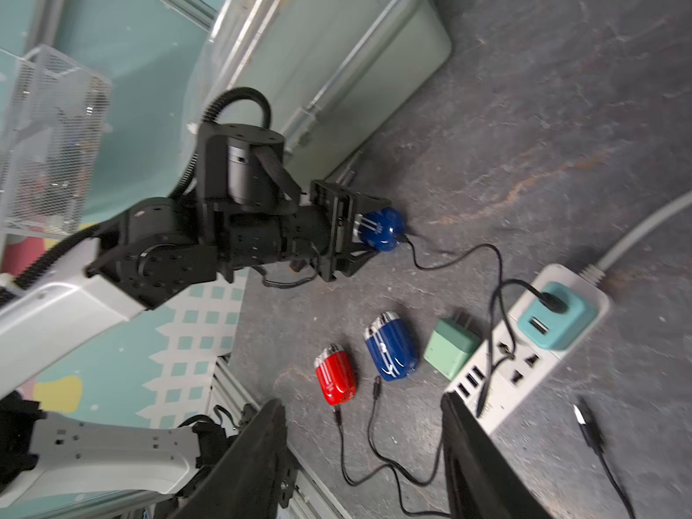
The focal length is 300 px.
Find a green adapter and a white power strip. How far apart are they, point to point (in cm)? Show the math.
Green adapter: pixel (452, 345), depth ≈ 29.7 cm
White power strip: pixel (522, 373), depth ≈ 24.6 cm
Offset in the image plane ≈ 4.3 cm
Depth offset = 29.7 - 24.6 = 5.1 cm
Distance = sqrt(offset in the image plane^2 + depth offset^2) = sqrt(4.3^2 + 5.1^2) = 6.7 cm
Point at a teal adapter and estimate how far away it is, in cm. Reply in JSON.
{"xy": [549, 329], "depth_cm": 20.1}
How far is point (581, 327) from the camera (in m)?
0.208
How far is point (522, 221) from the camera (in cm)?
29.5
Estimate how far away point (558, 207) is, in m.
0.275
